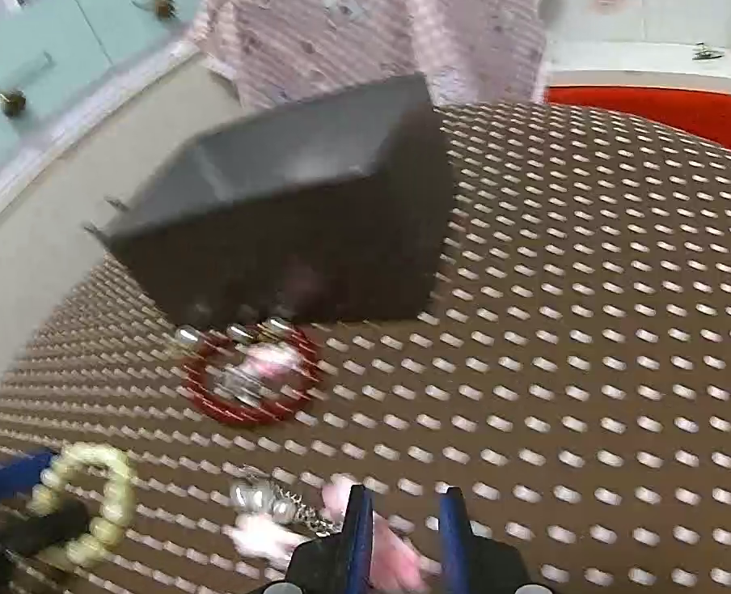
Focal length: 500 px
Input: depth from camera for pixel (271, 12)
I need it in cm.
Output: 89.8 centimetres
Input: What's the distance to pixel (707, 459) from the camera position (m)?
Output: 0.115 metres
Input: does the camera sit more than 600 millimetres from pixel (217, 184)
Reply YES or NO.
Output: NO
